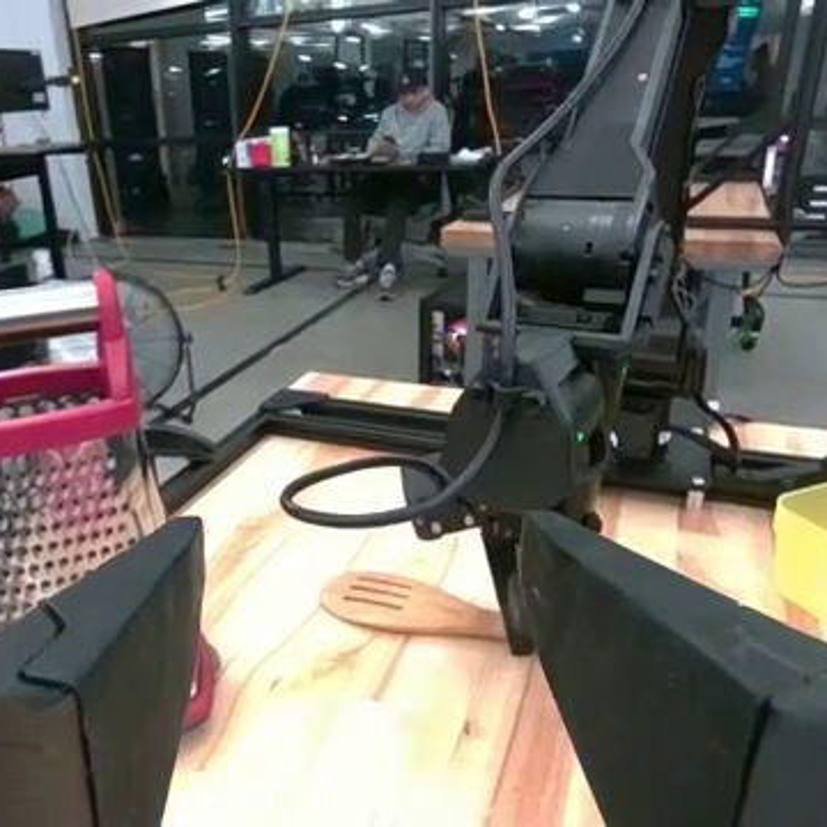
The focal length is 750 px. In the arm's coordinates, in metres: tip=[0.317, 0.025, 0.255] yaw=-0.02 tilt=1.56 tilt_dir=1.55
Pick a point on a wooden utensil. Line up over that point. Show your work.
Wooden utensil: at (380, 600)
Spot straight below the gripper: below the image
Offset right in the image ~ 0.033 m
Offset up in the image ~ 0.363 m
Image right, in the arm's axes = (cos(yaw), sin(yaw)) = (cos(-0.02), sin(-0.02)) = (1.000, -0.020)
Image up, in the arm's axes = (-sin(yaw), cos(yaw)) = (0.020, 1.000)
Move = offset right * image right + offset up * image up = 0.033 * (1.000, -0.020) + 0.363 * (0.020, 1.000) = (0.040, 0.362) m
New position = tip + move = (0.317, 0.025) + (0.040, 0.362) = (0.357, 0.387) m
Distance to move = sqrt(0.040**2 + 0.362**2) = 0.364 m
Already lined up (within 0.02 m)? 0.364 >= 0.02, so no
